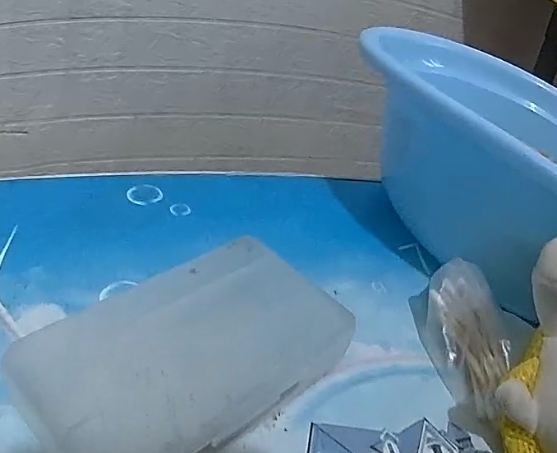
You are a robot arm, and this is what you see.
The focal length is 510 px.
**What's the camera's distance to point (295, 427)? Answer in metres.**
Approx. 0.172 m

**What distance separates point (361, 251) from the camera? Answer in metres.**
Approx. 0.271 m

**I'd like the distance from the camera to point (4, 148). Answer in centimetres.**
Approx. 66.1 cm

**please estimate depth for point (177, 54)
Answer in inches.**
Approx. 26.8 in

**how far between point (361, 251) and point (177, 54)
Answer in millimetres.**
Approx. 515 mm

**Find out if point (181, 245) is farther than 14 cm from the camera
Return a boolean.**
True

